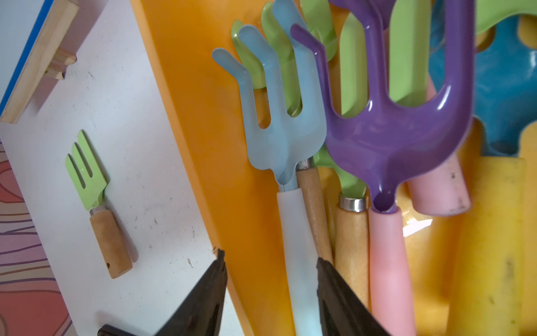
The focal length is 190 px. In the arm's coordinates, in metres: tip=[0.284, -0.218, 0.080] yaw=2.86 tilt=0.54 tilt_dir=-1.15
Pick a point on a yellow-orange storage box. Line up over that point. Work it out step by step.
Yellow-orange storage box: at (204, 116)
Spot straight below the gripper: (282, 249)
Gap right in the image: about -0.048 m
Gap up in the image: about 0.078 m
Image right, in the arm's axes = (cos(yaw), sin(yaw)) = (cos(2.86), sin(2.86)) = (-0.961, 0.278)
Image up, in the arm's axes = (-sin(yaw), cos(yaw)) = (-0.278, -0.961)
Move = gap right * image right + gap up * image up = -0.048 * (-0.961, 0.278) + 0.078 * (-0.278, -0.961) = (0.024, -0.088) m
Goal = tip + move = (0.284, -0.218) + (0.024, -0.088) = (0.308, -0.306) m
Distance to move = sqrt(0.024^2 + (-0.088)^2) = 0.091 m
Lined up already (within 0.02 m)? 0.091 >= 0.02, so no
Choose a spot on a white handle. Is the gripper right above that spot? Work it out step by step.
White handle: at (302, 241)
Spot straight below the gripper: (282, 249)
Gap right in the image: about 0.013 m
Gap up in the image: about 0.007 m
Image right, in the arm's axes = (cos(yaw), sin(yaw)) = (cos(2.86), sin(2.86)) = (-0.961, 0.278)
Image up, in the arm's axes = (-sin(yaw), cos(yaw)) = (-0.278, -0.961)
Move = gap right * image right + gap up * image up = 0.013 * (-0.961, 0.278) + 0.007 * (-0.278, -0.961) = (-0.014, -0.003) m
Goal = tip + move = (0.284, -0.218) + (-0.014, -0.003) = (0.270, -0.221) m
Distance to move = sqrt((-0.014)^2 + (-0.003)^2) = 0.014 m
Lined up (within 0.02 m)? 0.014 < 0.02, so yes
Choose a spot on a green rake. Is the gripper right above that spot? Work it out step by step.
Green rake: at (87, 180)
Spot straight below the gripper: (282, 249)
Gap right in the image: about -0.295 m
Gap up in the image: about 0.020 m
Image right, in the arm's axes = (cos(yaw), sin(yaw)) = (cos(2.86), sin(2.86)) = (-0.961, 0.278)
Image up, in the arm's axes = (-sin(yaw), cos(yaw)) = (-0.278, -0.961)
Move = gap right * image right + gap up * image up = -0.295 * (-0.961, 0.278) + 0.020 * (-0.278, -0.961) = (0.278, -0.101) m
Goal = tip + move = (0.284, -0.218) + (0.278, -0.101) = (0.562, -0.319) m
Distance to move = sqrt(0.278^2 + (-0.101)^2) = 0.296 m
Lined up (within 0.02 m)? 0.296 >= 0.02, so no
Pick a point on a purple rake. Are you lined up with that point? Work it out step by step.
Purple rake: at (392, 139)
Spot straight below the gripper: (282, 249)
Gap right in the image: about 0.059 m
Gap up in the image: about 0.063 m
Image right, in the arm's axes = (cos(yaw), sin(yaw)) = (cos(2.86), sin(2.86)) = (-0.961, 0.278)
Image up, in the arm's axes = (-sin(yaw), cos(yaw)) = (-0.278, -0.961)
Move = gap right * image right + gap up * image up = 0.059 * (-0.961, 0.278) + 0.063 * (-0.278, -0.961) = (-0.074, -0.044) m
Goal = tip + move = (0.284, -0.218) + (-0.074, -0.044) = (0.210, -0.262) m
Distance to move = sqrt((-0.074)^2 + (-0.044)^2) = 0.086 m
Lined up (within 0.02 m)? 0.086 >= 0.02, so no
